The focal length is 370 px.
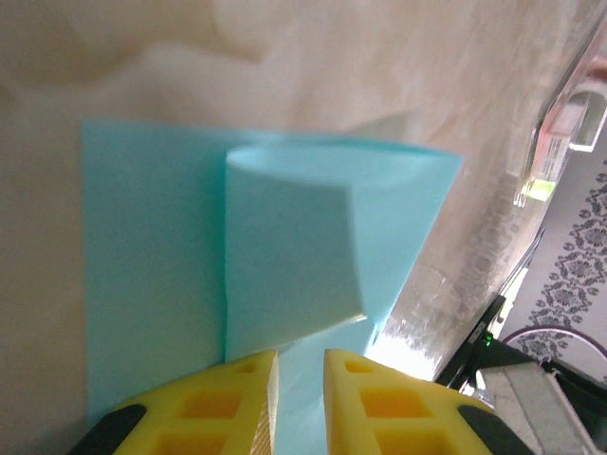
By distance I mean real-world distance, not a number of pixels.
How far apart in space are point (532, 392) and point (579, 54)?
25.4 centimetres

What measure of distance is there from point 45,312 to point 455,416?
0.064 meters

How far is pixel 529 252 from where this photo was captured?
576 millimetres

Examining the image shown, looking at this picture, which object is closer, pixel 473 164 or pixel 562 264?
pixel 473 164

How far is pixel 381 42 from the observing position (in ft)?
0.271

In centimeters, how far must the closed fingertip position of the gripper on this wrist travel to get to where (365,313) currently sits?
3.9

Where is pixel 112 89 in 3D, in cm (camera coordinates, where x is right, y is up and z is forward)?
(-2.2, 1.7, 4.5)

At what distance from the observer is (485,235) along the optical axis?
25.5 centimetres

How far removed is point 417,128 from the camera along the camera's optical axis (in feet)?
0.370

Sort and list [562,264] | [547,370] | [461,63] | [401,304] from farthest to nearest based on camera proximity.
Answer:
[562,264]
[547,370]
[401,304]
[461,63]

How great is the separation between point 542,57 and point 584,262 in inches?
21.14

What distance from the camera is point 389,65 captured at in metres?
0.088

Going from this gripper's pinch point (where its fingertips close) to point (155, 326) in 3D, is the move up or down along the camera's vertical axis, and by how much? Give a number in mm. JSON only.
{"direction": "up", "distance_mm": 18}

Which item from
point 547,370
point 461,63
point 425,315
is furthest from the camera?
point 547,370

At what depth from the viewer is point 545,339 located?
66.5 cm

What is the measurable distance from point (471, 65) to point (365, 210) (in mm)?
74

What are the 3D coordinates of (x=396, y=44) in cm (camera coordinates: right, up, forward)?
(2.3, 4.4, 8.7)

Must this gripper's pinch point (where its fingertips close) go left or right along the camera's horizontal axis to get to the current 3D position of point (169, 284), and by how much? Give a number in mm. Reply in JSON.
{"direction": "left", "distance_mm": 23}

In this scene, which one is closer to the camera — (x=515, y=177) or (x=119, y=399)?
(x=119, y=399)

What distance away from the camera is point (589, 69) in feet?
0.882

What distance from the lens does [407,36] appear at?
0.293 ft

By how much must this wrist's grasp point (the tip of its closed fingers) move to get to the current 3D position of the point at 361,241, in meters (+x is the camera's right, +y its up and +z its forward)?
(0.016, 0.031, 0.005)

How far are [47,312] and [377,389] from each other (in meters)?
0.057

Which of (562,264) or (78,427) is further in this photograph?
(562,264)

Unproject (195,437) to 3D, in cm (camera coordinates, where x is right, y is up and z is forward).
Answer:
(-1.6, -3.3, 5.9)

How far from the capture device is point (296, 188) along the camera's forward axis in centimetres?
7.3

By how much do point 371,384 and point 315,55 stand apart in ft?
0.208
